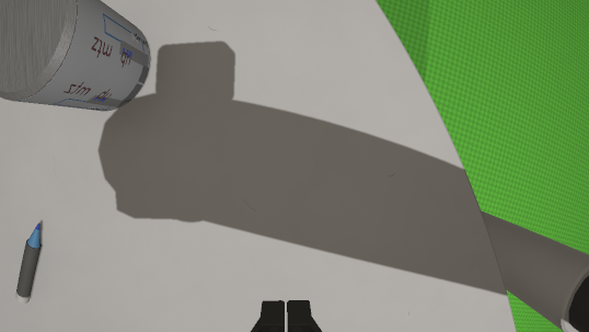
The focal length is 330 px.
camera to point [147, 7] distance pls 22.7 centimetres
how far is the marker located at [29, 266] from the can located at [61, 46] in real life 22.4 centimetres
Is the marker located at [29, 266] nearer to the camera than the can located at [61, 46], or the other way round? the can
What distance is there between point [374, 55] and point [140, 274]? 25.4 centimetres
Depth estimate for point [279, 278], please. 25.0 centimetres
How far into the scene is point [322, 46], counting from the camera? 23.6 centimetres
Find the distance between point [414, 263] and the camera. 25.4 centimetres
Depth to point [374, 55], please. 23.8 centimetres
